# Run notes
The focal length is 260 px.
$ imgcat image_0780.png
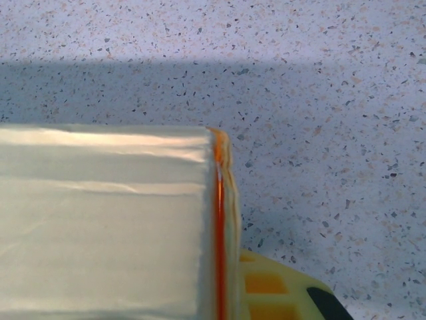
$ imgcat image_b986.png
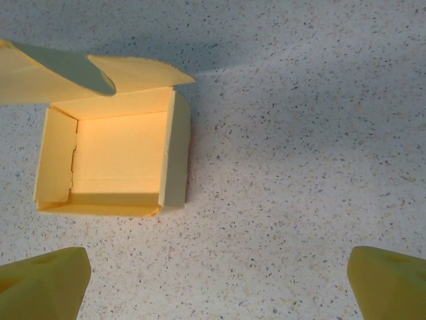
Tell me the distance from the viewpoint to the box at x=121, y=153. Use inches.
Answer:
11.1 inches
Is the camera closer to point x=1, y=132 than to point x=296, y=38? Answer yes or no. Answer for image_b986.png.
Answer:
no
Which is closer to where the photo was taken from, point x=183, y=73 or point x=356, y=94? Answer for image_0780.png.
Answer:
point x=356, y=94
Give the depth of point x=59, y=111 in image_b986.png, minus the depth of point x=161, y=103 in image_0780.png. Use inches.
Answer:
4.1 inches
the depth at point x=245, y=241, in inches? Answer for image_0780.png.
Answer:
5.5 inches
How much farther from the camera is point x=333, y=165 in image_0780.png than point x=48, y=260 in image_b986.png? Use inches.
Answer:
2.4 inches
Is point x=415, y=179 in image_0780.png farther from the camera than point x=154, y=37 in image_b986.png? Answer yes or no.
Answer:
no
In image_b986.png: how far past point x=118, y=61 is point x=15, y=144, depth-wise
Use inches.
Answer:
7.3 inches
